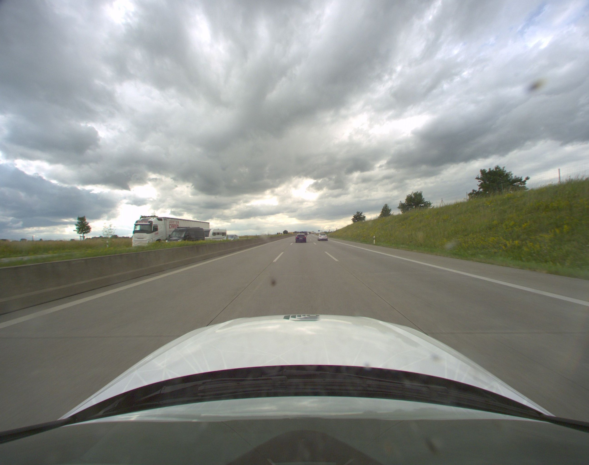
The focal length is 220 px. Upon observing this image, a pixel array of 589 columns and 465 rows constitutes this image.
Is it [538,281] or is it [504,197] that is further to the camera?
[504,197]

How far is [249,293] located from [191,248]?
815cm

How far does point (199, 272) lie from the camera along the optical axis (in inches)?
356

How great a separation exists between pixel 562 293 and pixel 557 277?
2.46 m

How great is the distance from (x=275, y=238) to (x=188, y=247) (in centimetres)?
3786

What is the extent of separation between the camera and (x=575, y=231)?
11614 millimetres

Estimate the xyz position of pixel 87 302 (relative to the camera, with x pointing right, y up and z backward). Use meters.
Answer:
(-4.80, -1.60, -5.02)

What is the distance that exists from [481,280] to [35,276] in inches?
462

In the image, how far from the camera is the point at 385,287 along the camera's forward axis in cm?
606

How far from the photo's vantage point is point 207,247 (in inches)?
561

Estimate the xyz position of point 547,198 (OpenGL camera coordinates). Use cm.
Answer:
(1849, 237, -1634)

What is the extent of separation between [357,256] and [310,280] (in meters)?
7.80

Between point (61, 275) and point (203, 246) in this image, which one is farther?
point (203, 246)

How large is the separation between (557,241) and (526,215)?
18.0 ft

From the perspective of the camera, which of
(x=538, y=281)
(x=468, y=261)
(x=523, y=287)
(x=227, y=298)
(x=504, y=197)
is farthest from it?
(x=504, y=197)

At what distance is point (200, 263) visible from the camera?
1157 cm

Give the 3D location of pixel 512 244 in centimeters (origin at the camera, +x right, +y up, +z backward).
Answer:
(1296, -78, -1336)

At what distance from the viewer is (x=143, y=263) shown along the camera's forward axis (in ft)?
27.7

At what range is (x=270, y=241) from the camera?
4100cm

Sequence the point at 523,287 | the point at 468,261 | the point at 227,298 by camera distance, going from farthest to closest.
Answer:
the point at 468,261
the point at 523,287
the point at 227,298

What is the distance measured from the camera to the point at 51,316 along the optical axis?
4.23 metres

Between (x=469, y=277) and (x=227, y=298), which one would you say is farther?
(x=469, y=277)

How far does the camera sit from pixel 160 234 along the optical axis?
28382 millimetres
